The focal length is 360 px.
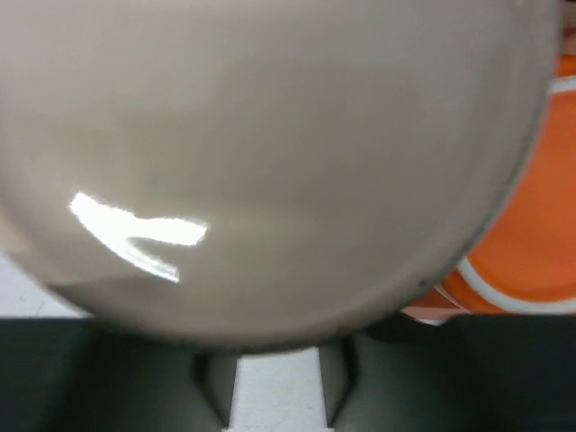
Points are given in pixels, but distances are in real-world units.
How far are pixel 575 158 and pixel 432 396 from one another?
0.102 metres

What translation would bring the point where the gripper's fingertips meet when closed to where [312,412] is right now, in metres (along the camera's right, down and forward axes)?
(0.021, 0.112, 0.083)

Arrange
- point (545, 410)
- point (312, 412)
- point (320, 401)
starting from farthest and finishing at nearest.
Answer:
point (312, 412) → point (320, 401) → point (545, 410)

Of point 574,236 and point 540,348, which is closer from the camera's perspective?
point 540,348

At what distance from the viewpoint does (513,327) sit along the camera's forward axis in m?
0.034

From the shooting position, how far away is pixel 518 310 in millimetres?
106

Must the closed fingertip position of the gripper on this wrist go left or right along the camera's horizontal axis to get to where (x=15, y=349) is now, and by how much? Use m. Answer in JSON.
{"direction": "left", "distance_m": 0.021}

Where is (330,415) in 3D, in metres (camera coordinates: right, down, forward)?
(0.010, 0.044, 0.077)

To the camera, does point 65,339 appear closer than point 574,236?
Yes

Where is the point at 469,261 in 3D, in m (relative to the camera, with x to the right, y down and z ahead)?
(0.053, 0.014, 0.103)

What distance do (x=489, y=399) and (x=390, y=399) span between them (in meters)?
0.018

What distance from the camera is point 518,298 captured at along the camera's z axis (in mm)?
106

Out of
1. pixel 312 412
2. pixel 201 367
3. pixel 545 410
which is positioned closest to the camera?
pixel 545 410

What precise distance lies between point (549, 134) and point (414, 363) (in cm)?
9.4

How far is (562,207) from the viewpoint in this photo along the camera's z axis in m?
0.103

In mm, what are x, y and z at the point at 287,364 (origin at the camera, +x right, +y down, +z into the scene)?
(1, 95, 224)

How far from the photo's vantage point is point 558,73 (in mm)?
95

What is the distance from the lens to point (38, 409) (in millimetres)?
29

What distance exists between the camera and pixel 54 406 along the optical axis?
29 millimetres

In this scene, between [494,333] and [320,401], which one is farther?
[320,401]

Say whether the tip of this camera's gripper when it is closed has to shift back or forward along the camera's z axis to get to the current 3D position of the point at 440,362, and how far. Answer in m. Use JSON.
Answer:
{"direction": "back", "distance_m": 0.117}

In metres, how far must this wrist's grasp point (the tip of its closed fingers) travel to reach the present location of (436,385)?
0.118

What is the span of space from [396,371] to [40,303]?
0.232 metres

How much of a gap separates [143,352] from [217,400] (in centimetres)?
3.2

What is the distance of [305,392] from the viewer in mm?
229

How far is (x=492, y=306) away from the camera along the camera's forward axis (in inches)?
4.17

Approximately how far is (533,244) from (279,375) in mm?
172
